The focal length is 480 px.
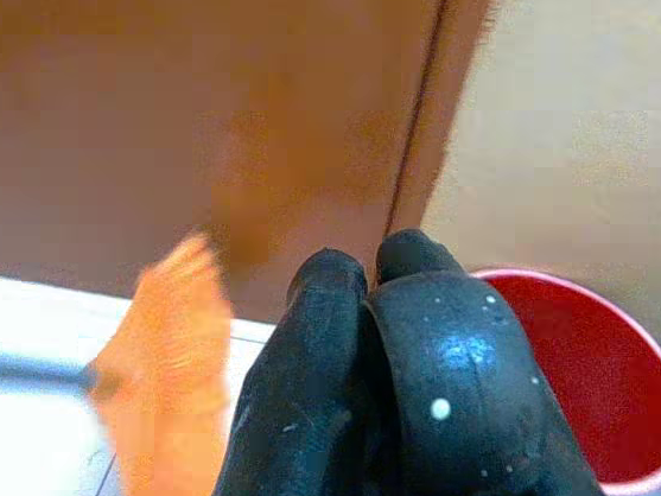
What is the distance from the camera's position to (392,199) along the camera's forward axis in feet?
1.83

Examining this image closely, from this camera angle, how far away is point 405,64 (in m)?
0.43

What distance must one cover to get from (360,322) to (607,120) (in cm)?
45.7

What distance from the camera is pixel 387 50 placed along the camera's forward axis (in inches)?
16.88

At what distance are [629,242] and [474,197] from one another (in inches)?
7.17

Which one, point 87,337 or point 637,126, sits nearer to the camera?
point 637,126

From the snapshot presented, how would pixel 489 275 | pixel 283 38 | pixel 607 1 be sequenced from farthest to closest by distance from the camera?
pixel 489 275 > pixel 283 38 > pixel 607 1

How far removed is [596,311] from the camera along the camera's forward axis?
57.9 cm

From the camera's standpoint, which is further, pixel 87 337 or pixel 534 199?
pixel 87 337

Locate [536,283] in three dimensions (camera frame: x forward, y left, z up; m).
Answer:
(0.588, -0.256, -0.043)

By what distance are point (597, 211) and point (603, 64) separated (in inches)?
6.70

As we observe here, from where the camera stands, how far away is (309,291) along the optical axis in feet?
0.24

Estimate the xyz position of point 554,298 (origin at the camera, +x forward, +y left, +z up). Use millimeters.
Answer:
(593, -280, -63)

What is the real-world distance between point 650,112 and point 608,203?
109mm

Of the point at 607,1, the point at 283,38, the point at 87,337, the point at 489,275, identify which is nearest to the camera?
the point at 607,1

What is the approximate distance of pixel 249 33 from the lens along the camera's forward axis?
1.481 feet

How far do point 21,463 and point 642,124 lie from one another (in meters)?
0.87

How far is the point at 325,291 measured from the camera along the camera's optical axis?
7.2 centimetres

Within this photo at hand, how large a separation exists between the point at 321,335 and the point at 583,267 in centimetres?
58.3

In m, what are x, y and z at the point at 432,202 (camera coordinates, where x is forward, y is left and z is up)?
(0.542, -0.116, 0.052)

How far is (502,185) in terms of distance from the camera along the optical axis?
50.5cm

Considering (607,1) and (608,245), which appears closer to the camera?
(607,1)

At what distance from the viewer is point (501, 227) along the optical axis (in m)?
0.55
